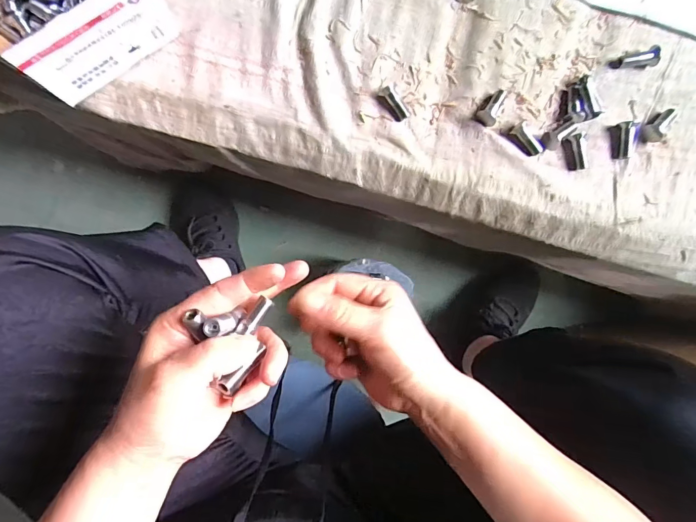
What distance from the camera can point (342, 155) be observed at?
383 mm

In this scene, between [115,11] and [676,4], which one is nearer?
[115,11]

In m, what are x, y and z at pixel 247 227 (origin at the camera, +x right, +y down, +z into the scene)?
(-0.171, -0.057, 0.667)

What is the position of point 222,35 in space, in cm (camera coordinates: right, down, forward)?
(-12.3, -22.1, 38.4)

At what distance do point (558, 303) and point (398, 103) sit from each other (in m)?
0.516

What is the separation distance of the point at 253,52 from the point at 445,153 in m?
0.213

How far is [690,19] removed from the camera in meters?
0.402

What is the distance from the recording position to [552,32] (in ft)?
1.296

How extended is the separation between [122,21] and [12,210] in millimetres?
506

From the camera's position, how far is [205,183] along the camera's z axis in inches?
26.28

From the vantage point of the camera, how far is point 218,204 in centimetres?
67.7

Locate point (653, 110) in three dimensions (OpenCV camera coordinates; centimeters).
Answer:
(31.0, -15.3, 39.8)

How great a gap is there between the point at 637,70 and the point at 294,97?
0.349 metres

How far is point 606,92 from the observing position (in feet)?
1.307

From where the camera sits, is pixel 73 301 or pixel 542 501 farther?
pixel 73 301

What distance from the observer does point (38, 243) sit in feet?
0.988

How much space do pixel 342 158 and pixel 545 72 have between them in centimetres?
22.3

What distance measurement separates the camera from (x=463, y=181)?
0.387m

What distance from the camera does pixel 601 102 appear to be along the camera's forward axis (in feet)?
1.295

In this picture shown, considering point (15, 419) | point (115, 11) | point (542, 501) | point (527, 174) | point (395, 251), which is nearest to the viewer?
point (542, 501)

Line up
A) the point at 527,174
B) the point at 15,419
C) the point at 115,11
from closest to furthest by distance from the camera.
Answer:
the point at 15,419 < the point at 115,11 < the point at 527,174

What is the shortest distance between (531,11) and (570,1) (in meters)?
0.043
